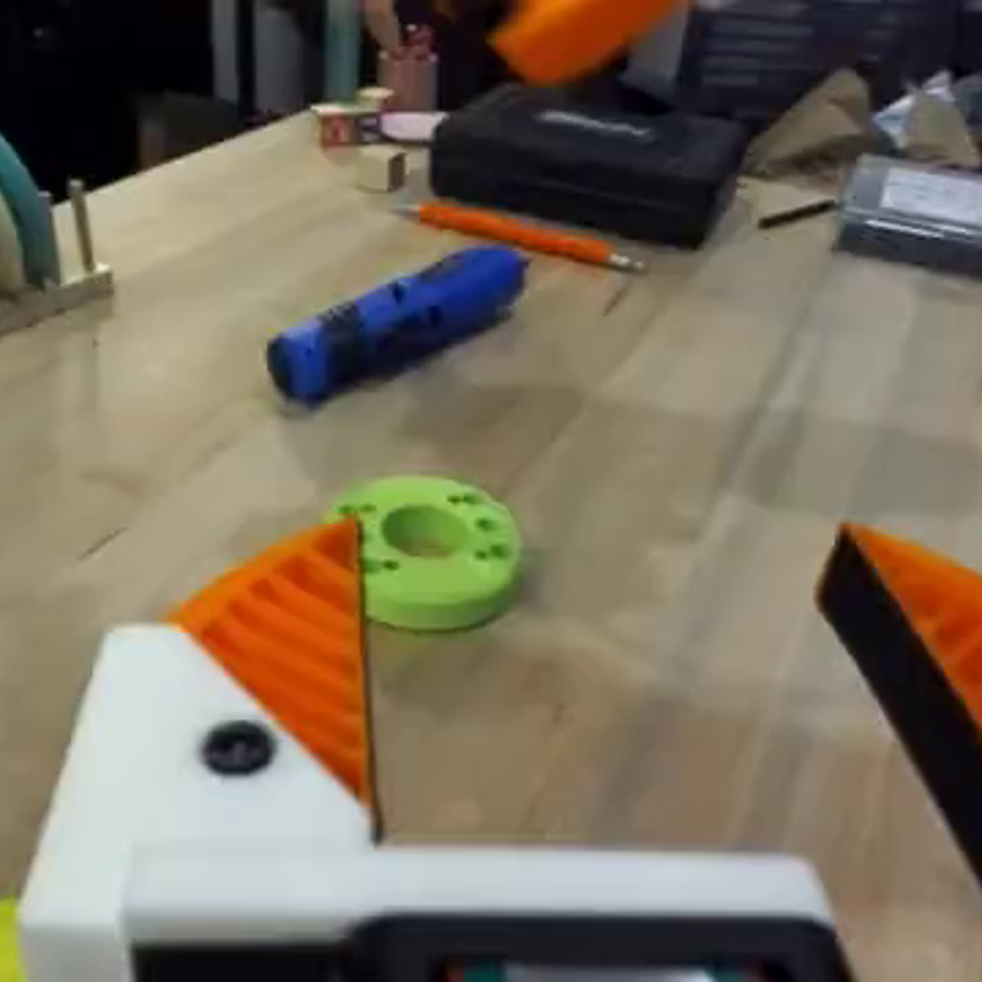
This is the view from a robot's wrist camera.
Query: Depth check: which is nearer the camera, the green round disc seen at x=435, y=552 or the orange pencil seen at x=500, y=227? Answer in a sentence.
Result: The green round disc sits closer.
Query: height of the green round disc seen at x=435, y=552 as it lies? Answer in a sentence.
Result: It's 2.1 cm tall.
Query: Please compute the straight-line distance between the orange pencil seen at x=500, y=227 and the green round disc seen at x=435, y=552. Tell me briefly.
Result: 39.0 cm or so.
